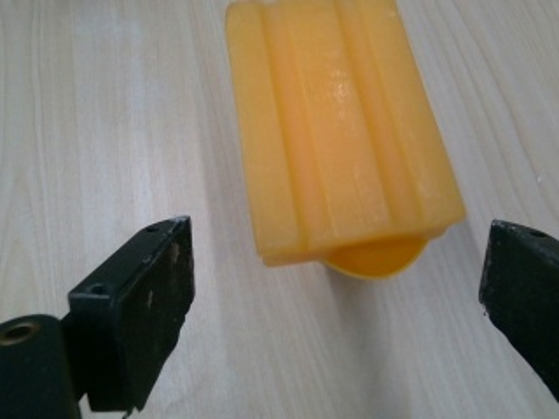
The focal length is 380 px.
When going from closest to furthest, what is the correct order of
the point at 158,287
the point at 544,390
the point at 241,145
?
the point at 158,287 < the point at 241,145 < the point at 544,390

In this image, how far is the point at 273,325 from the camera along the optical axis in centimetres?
19.9

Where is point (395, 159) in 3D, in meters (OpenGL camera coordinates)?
(0.040, 0.017, -0.129)

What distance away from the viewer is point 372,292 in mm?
200

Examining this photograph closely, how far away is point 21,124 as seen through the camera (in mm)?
251

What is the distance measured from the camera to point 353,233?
12.3 centimetres

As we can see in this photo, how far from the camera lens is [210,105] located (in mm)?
245

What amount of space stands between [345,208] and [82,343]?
0.09 metres

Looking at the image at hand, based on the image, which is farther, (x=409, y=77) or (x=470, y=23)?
(x=470, y=23)

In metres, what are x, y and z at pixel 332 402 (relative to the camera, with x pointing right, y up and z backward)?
(0.026, -0.095, -0.185)

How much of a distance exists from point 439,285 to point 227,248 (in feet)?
0.38

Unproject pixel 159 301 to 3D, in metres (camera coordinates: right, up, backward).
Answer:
(-0.024, -0.019, -0.079)

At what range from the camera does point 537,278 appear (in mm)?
74

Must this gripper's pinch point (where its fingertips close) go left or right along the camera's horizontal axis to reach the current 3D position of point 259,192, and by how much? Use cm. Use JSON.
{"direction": "left", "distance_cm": 2.2}

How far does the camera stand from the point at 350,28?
5.85 inches

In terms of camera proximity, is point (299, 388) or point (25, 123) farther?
point (25, 123)

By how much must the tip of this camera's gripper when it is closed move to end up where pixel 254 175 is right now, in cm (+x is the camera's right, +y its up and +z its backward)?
(-2.4, 1.8, -2.1)

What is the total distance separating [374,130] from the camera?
0.13 m

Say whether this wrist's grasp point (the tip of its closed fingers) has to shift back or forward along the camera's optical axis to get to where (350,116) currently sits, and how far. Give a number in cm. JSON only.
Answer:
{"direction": "forward", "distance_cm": 2.4}

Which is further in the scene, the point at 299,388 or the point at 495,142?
the point at 495,142

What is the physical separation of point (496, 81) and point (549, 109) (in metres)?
0.04

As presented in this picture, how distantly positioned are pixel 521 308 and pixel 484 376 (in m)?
0.13

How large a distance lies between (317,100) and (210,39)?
0.16 meters

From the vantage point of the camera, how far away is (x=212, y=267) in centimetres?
21.1

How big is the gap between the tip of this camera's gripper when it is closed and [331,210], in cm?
1.6

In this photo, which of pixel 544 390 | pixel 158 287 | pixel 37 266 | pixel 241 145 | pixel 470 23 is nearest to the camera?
pixel 158 287

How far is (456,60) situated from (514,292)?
0.682 ft
